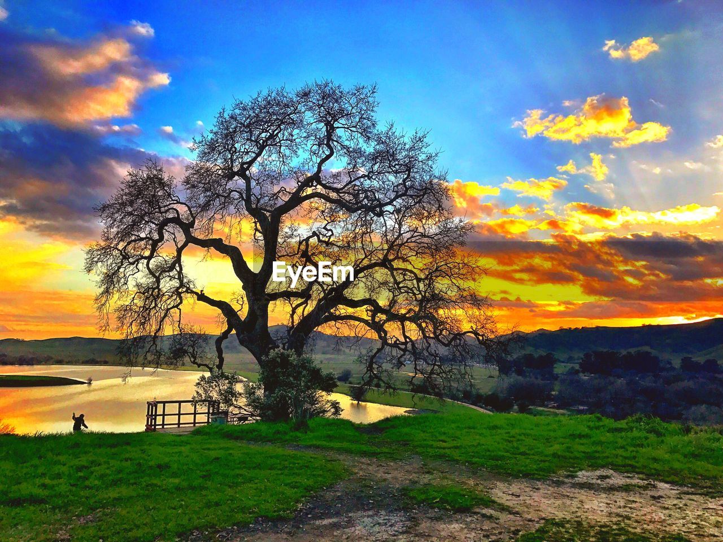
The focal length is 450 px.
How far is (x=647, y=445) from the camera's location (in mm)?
16000

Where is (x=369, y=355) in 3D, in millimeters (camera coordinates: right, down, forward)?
(427, 4765, 24953)

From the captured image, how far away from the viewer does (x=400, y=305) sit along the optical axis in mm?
24031

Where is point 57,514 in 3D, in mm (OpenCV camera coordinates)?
(-6495, 5214, 9523)

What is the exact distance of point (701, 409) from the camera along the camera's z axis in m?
49.7

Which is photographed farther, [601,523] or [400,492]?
[400,492]

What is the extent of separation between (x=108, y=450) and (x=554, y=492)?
1338cm

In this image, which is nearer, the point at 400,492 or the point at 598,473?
the point at 400,492

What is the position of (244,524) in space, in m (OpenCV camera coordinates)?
(-2.35, 5.11, 8.98)

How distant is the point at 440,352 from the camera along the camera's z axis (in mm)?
23953

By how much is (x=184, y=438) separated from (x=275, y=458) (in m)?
5.89

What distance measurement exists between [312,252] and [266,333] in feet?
18.6

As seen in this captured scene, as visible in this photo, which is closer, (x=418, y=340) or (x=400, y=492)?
(x=400, y=492)

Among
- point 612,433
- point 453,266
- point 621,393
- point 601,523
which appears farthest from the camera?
point 621,393

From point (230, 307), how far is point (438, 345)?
38.2ft

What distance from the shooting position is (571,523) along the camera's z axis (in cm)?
891

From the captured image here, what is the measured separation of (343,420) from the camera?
853 inches

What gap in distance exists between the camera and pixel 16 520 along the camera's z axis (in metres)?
9.04

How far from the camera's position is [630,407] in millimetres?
52219

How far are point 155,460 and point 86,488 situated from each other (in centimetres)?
230

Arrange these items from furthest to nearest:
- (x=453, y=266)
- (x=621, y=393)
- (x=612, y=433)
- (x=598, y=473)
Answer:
(x=621, y=393) → (x=453, y=266) → (x=612, y=433) → (x=598, y=473)

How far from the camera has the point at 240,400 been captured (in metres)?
24.2

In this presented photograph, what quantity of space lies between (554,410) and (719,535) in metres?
49.2
